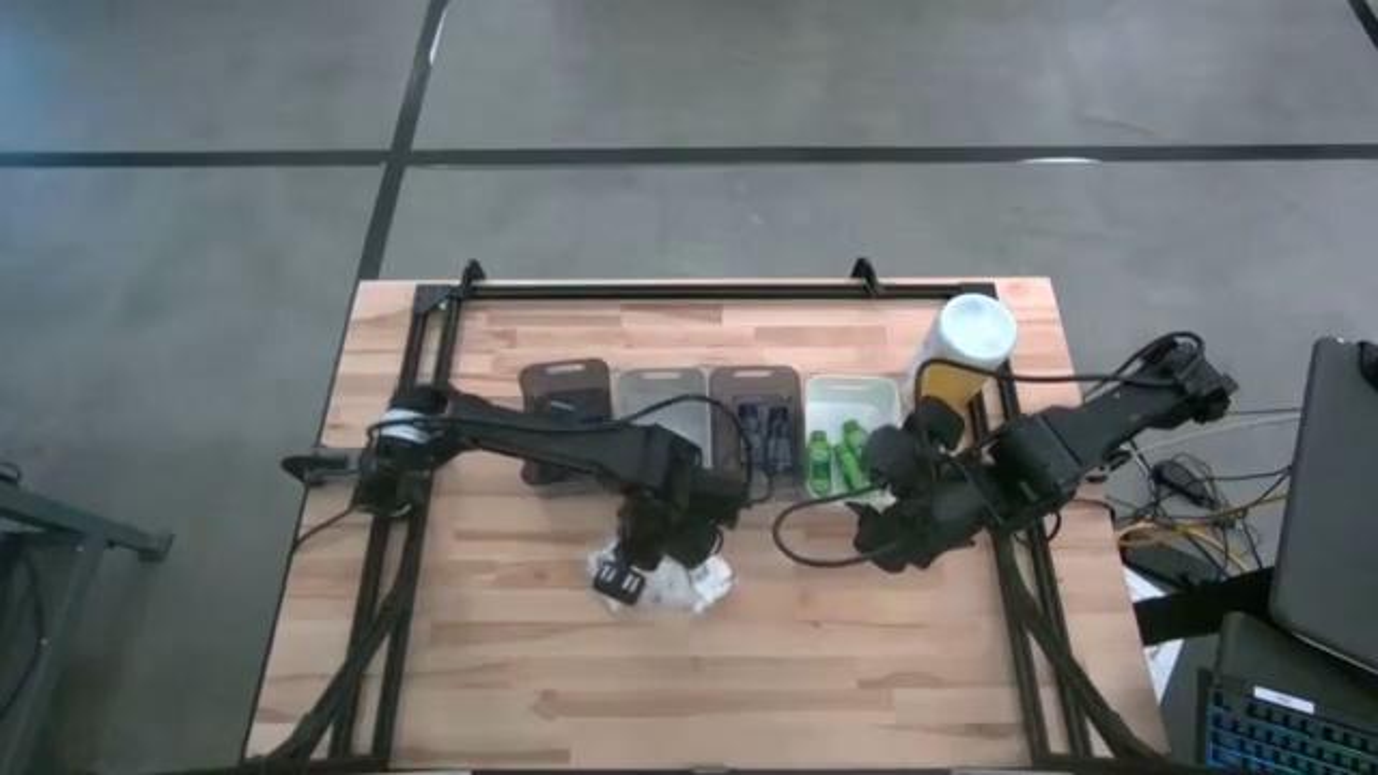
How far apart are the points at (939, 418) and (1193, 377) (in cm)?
22.4
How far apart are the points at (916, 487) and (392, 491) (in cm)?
64.9
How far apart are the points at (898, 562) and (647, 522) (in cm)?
27.3
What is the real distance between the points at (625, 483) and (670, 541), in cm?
14.9
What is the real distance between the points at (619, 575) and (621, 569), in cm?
0.8
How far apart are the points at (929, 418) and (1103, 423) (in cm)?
17.3
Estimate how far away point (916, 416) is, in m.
0.737
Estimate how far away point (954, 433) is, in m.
0.738
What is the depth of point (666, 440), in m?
0.695
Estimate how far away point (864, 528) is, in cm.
70.3
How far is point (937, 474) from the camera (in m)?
0.666
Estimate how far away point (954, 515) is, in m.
0.574
